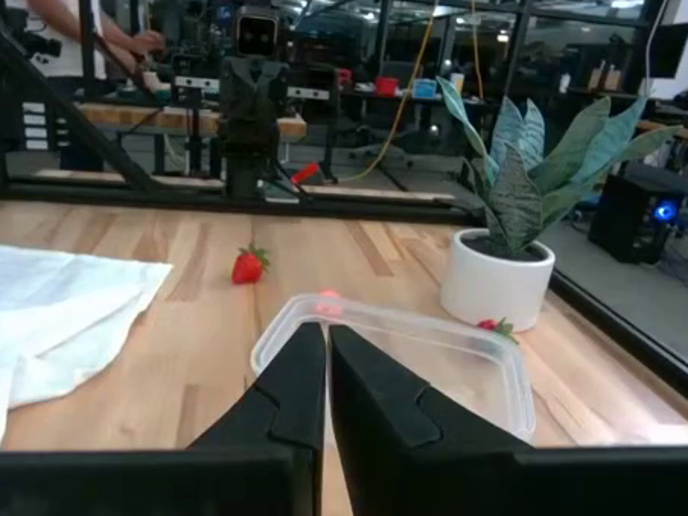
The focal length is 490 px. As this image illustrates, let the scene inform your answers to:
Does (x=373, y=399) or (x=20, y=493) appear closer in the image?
(x=20, y=493)

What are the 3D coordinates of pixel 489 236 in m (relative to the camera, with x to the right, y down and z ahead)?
(0.149, -0.022, 0.534)

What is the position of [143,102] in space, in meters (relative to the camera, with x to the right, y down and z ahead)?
(-0.707, -0.549, 1.686)

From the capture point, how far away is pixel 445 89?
482 millimetres

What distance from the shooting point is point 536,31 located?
4.709 meters

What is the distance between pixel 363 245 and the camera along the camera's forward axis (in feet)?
2.221

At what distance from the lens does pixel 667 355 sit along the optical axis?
0.463 metres

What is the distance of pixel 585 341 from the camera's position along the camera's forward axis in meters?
0.506

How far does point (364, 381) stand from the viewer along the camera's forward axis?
0.080 m

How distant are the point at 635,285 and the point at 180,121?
2.989m

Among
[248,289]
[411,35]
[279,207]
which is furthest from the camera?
[411,35]

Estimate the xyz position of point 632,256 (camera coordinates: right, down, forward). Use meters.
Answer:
(1.999, -0.010, 3.677)

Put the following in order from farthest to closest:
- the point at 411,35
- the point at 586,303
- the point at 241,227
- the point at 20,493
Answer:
the point at 411,35
the point at 241,227
the point at 586,303
the point at 20,493

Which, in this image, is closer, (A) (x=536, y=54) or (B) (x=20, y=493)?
(B) (x=20, y=493)

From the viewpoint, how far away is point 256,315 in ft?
1.529

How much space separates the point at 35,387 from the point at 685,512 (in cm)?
36.9

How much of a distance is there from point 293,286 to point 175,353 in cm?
17.1

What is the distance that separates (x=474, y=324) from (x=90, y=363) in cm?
35.3

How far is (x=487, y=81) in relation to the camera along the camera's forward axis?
486.2 centimetres

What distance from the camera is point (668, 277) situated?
3.516 meters

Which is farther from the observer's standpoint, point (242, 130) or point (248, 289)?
point (242, 130)

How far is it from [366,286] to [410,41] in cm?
454.4

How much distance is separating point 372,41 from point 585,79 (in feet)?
6.374
